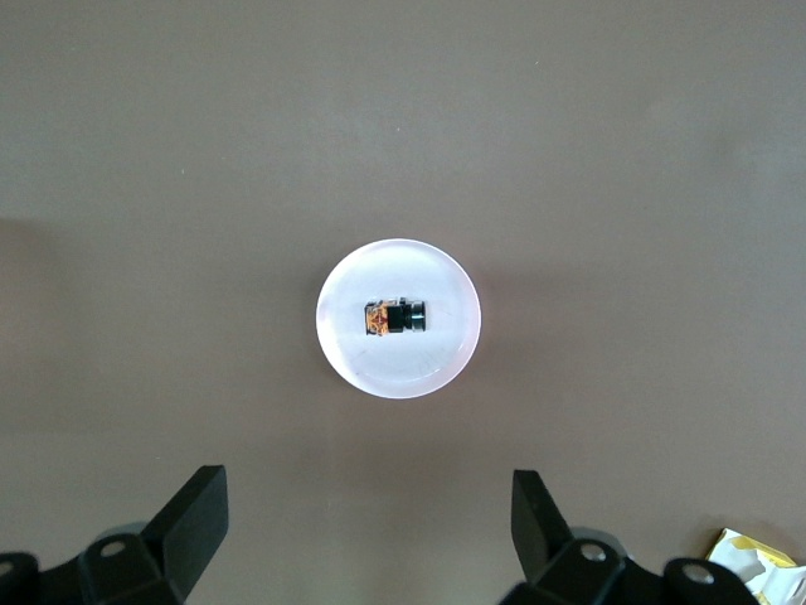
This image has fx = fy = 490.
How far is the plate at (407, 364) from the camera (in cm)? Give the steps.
Physical size ≈ 18.4 cm
Edge pixels: (316, 319), (480, 319)
Size in pixels = 480 - 316 = 164 px
Depth = focal length × physical size / size in pixels = 490 × 18.4 / 164 = 55.0 cm
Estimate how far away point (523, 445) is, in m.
0.593
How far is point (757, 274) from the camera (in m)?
0.552
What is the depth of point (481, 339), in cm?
56.7
